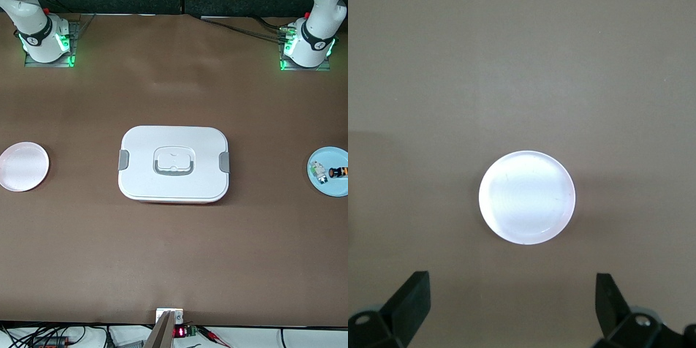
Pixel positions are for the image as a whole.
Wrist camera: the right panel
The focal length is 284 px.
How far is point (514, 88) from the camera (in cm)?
53.0
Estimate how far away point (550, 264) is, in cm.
58.3
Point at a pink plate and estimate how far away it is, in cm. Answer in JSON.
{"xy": [527, 198], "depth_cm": 56.1}
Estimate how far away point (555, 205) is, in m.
0.56
